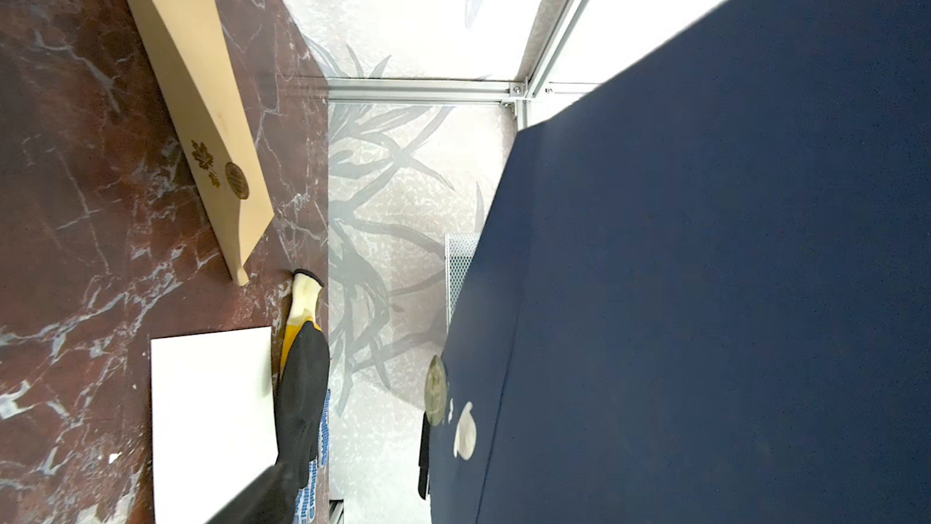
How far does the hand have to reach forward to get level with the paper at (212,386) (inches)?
7.1
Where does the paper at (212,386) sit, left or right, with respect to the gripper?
left
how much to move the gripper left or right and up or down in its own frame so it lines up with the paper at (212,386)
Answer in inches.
left by 8.2; down by 5.6
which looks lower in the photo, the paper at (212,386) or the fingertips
the fingertips
